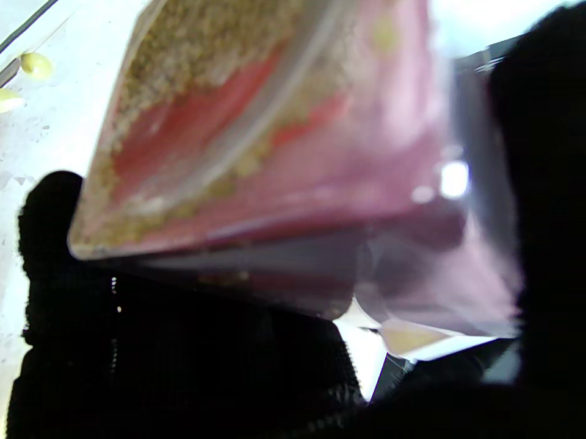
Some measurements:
what depth is the point at (x=74, y=60) at
Reply in plain English.
It's about 0.497 metres away.
What's the range from the camera to the point at (x=0, y=86)? Reply in plain English.
The point at (x=0, y=86) sits about 0.427 metres away.
Say the depth of the point at (x=3, y=405). Reply in plain English.
It's 0.410 metres away.
Please tell me the depth of the point at (x=81, y=160) as seen from the camera. Reply in plain English.
I'd estimate 0.486 metres.
How far off is the point at (x=74, y=60) from the point at (x=81, y=160)? Reply in plain English.
Around 0.169 metres, point to point.
How far is the point at (x=7, y=39) located from the point at (x=0, y=86)? Reply in plain English.
0.076 metres
Judging by depth only, is the point at (x=0, y=399) nearer to the viewer than the point at (x=82, y=300)? (Y/N)
N
What's the camera's distance to the point at (x=7, y=39)? Reply in plain English.
It's 0.438 metres away.
